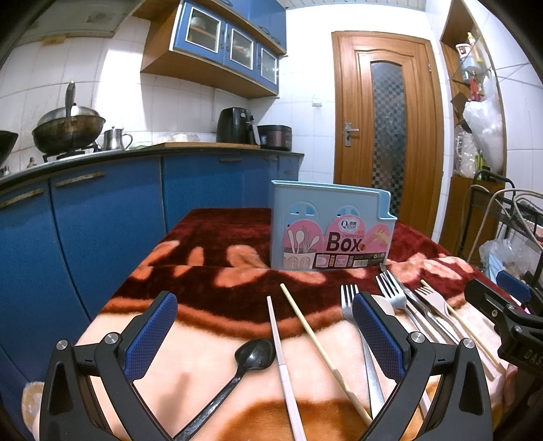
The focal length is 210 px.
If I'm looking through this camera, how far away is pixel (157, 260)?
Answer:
around 30.0 centimetres
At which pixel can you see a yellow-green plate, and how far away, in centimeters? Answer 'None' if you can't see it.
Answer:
None
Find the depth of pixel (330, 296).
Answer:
around 21.3 centimetres
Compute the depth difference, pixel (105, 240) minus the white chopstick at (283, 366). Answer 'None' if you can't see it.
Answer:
around 33.9 centimetres
